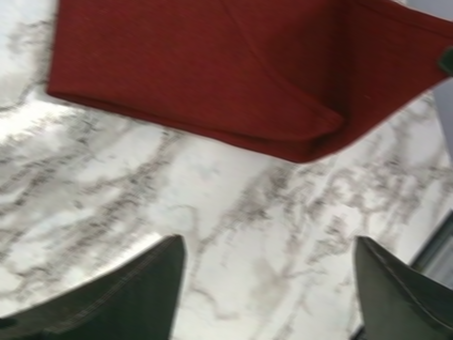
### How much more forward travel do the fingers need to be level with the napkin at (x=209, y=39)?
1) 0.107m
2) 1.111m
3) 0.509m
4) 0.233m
4)

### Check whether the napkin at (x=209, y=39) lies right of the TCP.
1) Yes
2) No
2)

